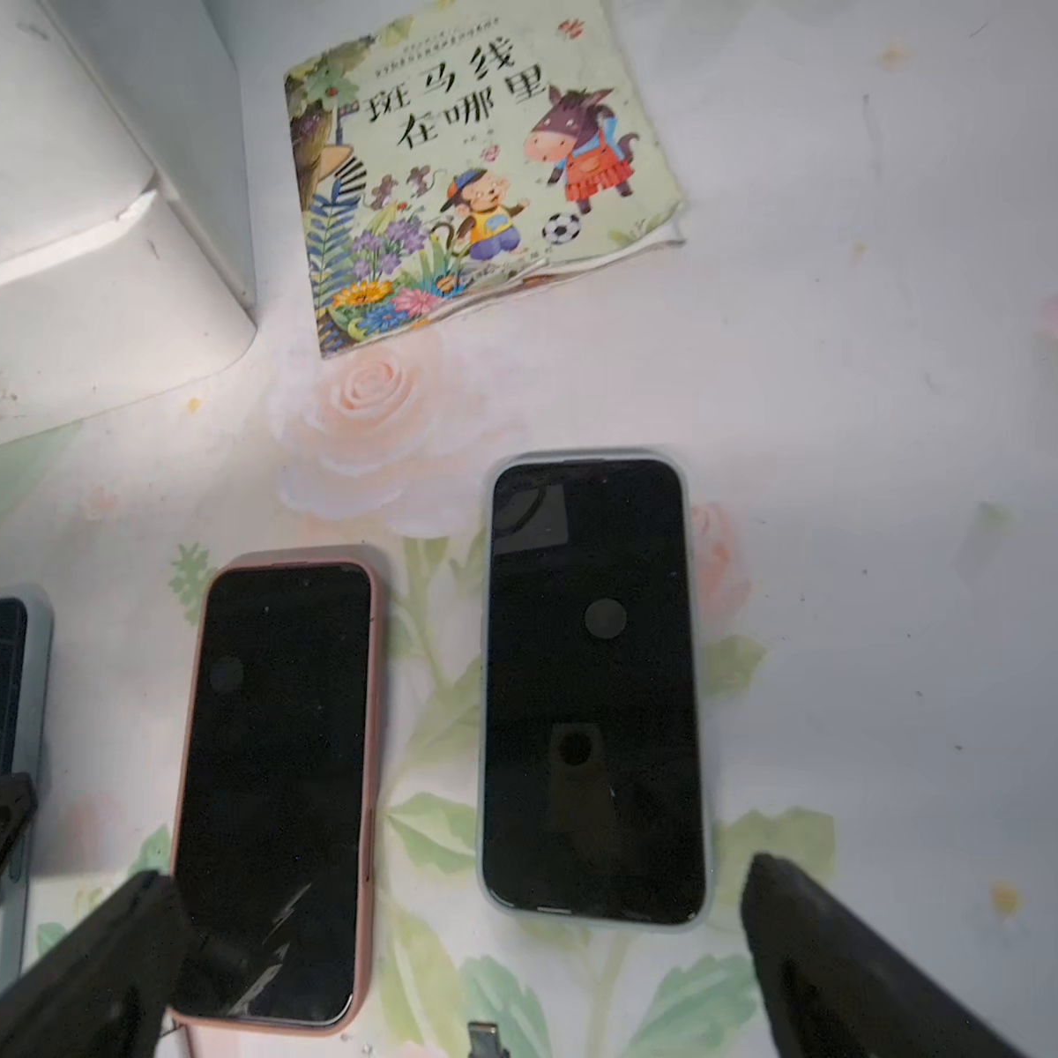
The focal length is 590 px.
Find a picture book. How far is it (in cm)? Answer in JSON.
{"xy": [476, 152], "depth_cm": 29.5}
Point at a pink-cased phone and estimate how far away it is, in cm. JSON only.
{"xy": [317, 556], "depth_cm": 23.9}
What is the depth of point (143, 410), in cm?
29.2
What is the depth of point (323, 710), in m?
0.223
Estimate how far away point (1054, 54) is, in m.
0.254
